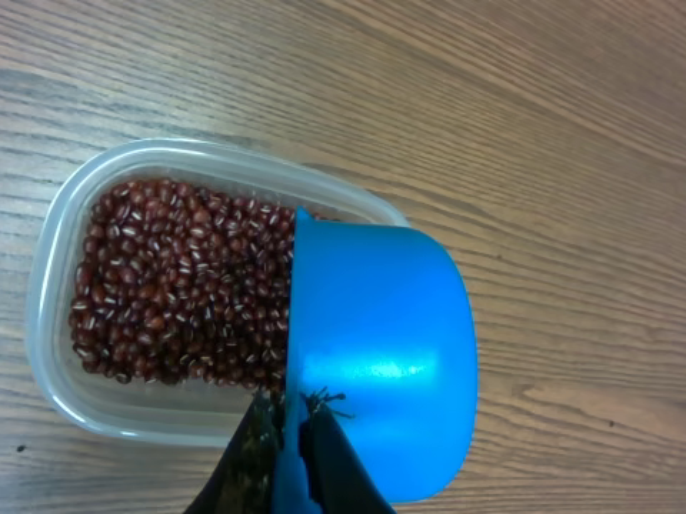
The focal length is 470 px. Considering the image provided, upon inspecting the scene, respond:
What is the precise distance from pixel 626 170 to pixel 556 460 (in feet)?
0.79

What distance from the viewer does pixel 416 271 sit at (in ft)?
0.39

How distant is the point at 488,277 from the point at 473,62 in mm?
147

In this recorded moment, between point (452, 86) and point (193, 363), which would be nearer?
point (193, 363)

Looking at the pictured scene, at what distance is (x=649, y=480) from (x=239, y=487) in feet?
1.68

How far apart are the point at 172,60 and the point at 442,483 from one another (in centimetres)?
22.4

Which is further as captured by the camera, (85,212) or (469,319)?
(85,212)

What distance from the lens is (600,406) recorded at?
1.324 feet

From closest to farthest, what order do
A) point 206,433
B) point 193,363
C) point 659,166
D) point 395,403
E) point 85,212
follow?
point 395,403
point 85,212
point 206,433
point 193,363
point 659,166

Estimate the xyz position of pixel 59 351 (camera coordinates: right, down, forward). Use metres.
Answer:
(-0.101, 0.034, 0.156)

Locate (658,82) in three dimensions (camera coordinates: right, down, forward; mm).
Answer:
(258, -144, 401)

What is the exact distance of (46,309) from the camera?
0.494ft

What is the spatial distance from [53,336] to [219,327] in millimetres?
74

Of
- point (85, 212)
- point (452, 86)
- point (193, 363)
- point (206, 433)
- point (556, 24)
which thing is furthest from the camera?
point (556, 24)

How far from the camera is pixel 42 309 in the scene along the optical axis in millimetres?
150

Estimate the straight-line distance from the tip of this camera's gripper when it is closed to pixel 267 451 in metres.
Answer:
0.03

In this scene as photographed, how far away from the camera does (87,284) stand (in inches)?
6.86

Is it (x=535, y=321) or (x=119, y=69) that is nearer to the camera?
(x=119, y=69)

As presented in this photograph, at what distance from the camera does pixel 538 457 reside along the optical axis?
1.232 ft

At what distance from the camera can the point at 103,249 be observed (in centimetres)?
17.9

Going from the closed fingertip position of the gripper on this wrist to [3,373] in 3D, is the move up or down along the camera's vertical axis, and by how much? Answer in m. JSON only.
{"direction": "down", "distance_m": 0.021}

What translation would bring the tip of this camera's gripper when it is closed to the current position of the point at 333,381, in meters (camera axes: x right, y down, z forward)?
(0.007, -0.008, 0.004)

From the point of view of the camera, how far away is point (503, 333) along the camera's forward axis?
0.35 m

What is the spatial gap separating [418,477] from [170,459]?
0.615 feet

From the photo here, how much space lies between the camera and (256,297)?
0.22m

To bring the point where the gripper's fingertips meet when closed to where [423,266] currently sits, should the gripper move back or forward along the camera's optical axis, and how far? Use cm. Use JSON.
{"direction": "forward", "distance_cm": 2.5}

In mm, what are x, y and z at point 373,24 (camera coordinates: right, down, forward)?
(18, -140, 280)
